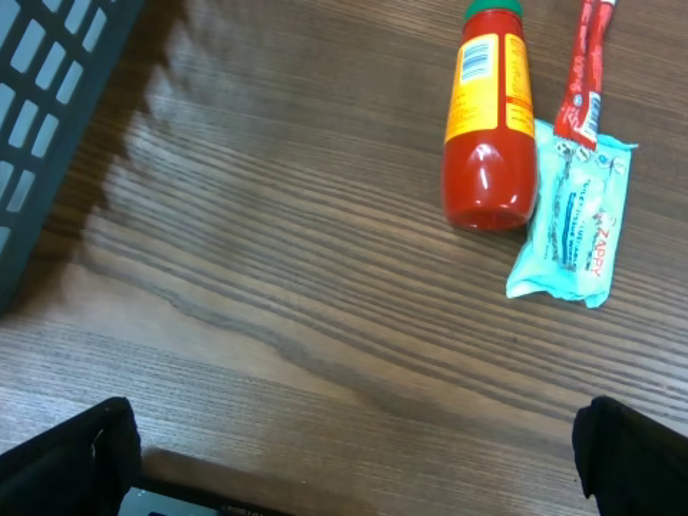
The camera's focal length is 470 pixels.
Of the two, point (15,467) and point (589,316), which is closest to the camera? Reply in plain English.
Point (15,467) is closest.
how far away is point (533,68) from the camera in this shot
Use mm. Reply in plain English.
Roughly 343 millimetres from the viewpoint.
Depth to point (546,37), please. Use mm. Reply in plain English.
345 millimetres, roughly.
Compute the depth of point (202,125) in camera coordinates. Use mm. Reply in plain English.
Looks like 343 millimetres.
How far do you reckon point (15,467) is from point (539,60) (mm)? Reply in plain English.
roughly 382 millimetres
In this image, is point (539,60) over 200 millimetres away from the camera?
yes
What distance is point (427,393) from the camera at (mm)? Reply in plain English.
325 millimetres or so.
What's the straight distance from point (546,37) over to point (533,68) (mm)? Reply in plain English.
Looks like 27 millimetres.
